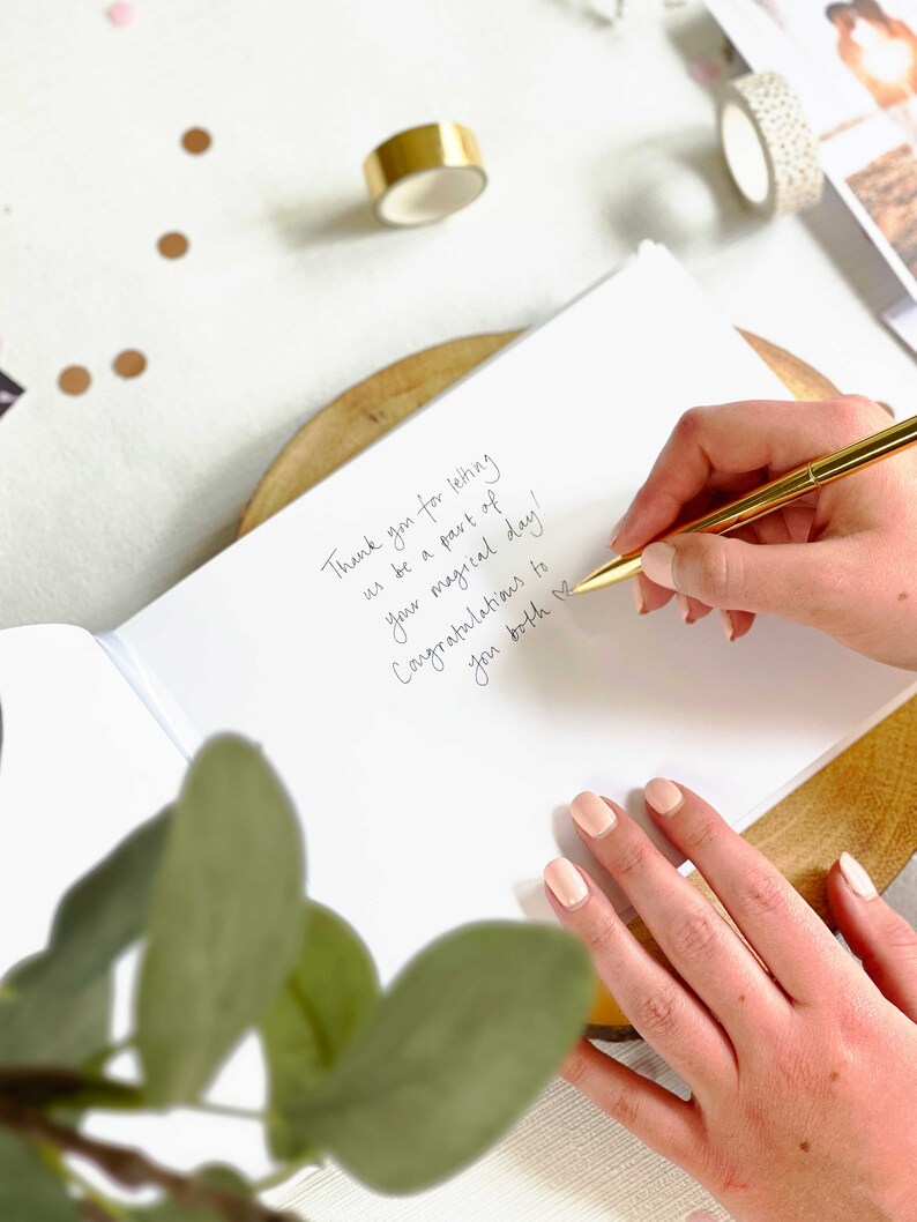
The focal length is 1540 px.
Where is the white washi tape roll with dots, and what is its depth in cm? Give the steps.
Position in the image: (769, 144)
Edges: (745, 76), (794, 211)
Size in the image = √((794 − 745)² + (211 − 76)²) = 144 px
Actual size ≈ 4.9 cm
Distance from the camera = focal length × actual size / size in the image = 1540 × 4.9 / 144 = 52.4 cm
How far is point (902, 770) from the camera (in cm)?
48.7
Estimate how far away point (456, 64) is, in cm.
54.3
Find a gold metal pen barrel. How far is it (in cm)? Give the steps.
Position in the image: (713, 523)
Edges: (574, 591), (813, 475)
Size in the image = √((813 − 574)² + (591 − 475)²) = 266 px
Actual size ≈ 7.7 cm
Distance from the camera = focal length × actual size / size in the image = 1540 × 7.7 / 266 = 44.6 cm
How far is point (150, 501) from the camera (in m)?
0.504
